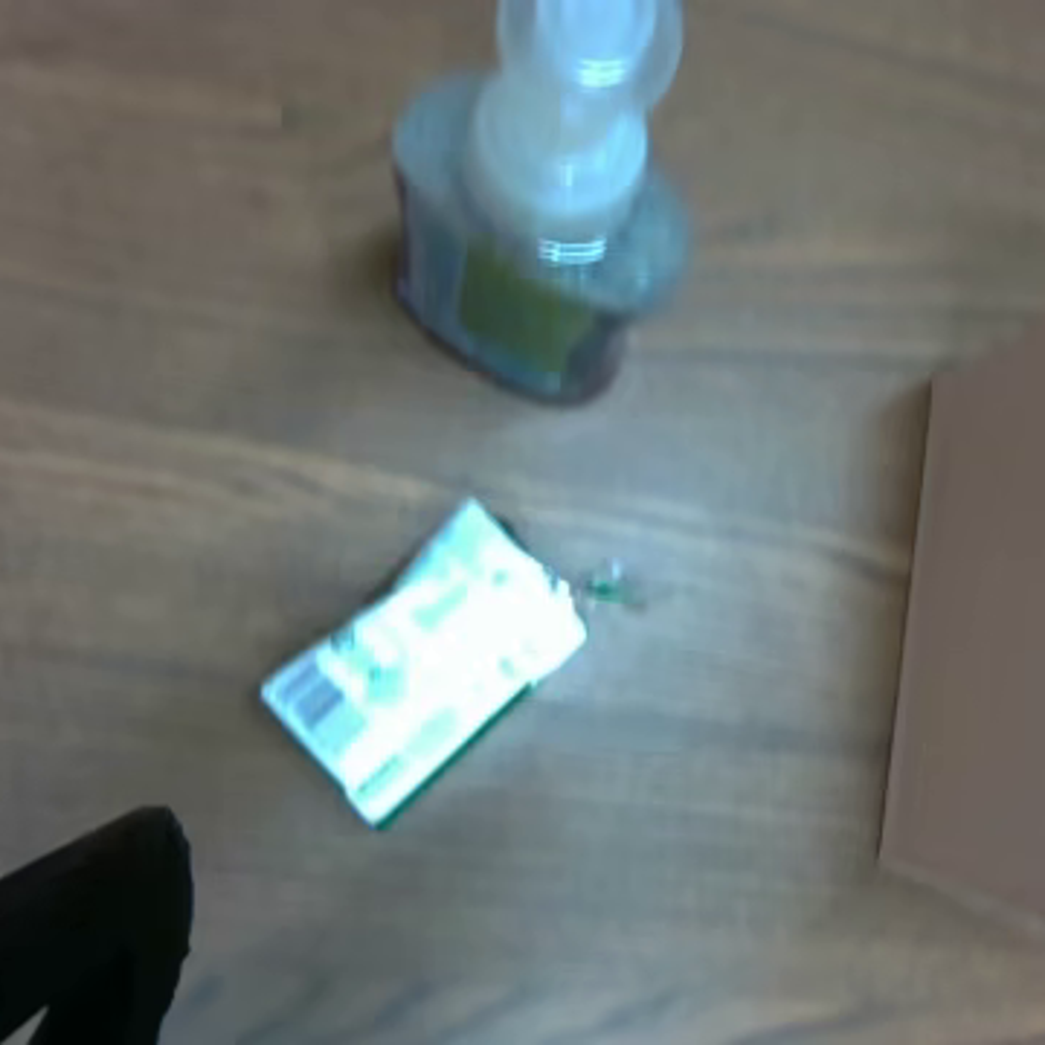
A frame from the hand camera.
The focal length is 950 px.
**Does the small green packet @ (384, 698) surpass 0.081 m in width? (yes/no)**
No

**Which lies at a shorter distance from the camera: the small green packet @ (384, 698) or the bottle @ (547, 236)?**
That would be the bottle.

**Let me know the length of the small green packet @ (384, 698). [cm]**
It's 8.6 cm long.

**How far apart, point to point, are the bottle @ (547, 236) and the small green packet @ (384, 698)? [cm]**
Estimated: 14.1 cm.

